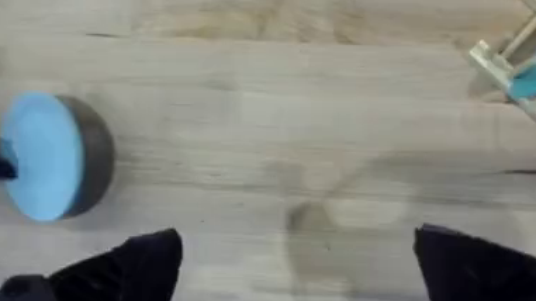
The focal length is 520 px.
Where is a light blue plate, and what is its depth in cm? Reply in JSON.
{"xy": [42, 149], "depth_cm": 45.8}
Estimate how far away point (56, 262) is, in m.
0.48
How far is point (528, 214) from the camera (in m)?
0.44
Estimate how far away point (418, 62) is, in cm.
45.0
